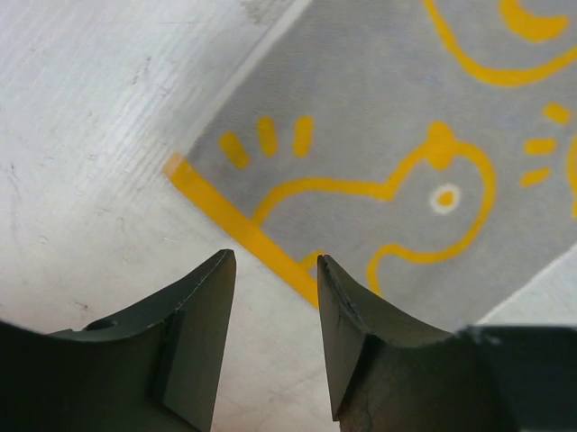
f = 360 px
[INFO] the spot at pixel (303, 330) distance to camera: 24.3 cm.
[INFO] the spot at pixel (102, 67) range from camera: 16.8 cm.
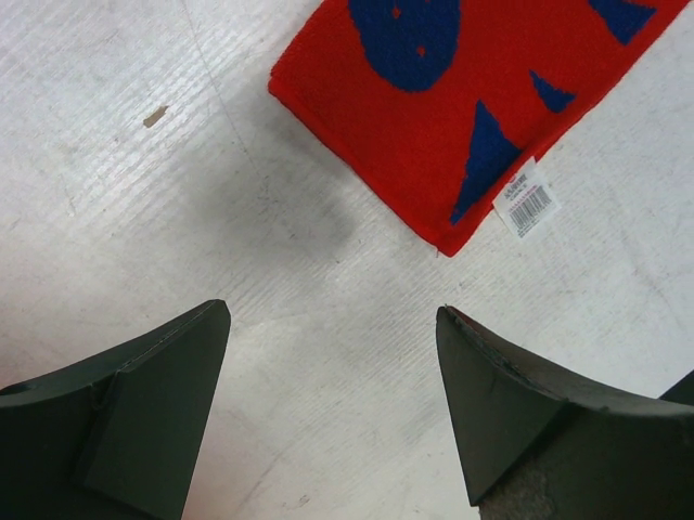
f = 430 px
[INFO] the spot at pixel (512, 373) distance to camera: 8.7 cm.
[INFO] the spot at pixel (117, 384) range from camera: 8.0 cm.
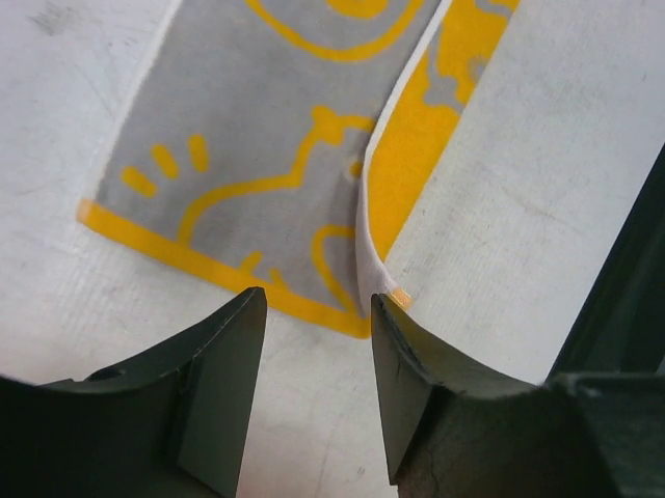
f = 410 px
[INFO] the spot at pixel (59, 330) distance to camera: 23.6 cm.
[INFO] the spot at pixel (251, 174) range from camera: 25.6 cm.
